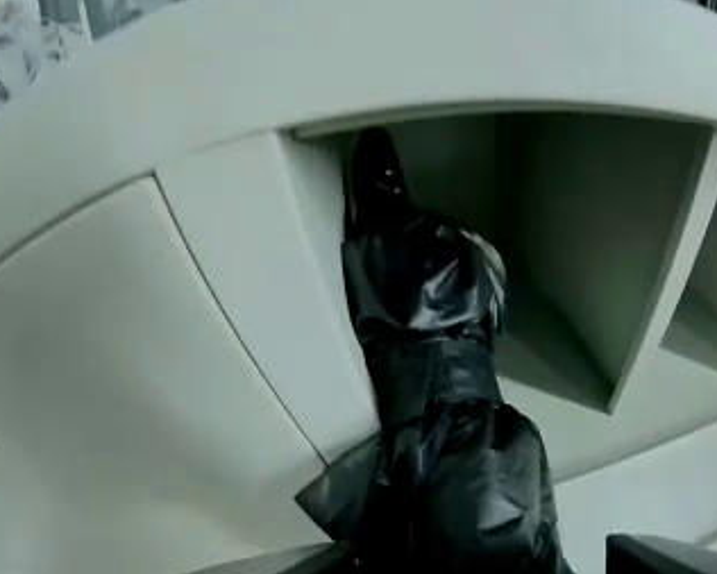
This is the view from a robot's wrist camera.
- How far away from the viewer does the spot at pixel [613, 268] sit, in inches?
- 8.5 inches.
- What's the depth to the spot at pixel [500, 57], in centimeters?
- 7.2 centimeters.
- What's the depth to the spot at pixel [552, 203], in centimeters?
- 32.3 centimeters.
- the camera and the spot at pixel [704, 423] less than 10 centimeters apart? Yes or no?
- No.
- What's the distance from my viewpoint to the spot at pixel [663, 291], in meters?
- 0.164 meters.
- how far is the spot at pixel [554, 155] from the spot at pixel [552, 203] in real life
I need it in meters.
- 0.049 meters.
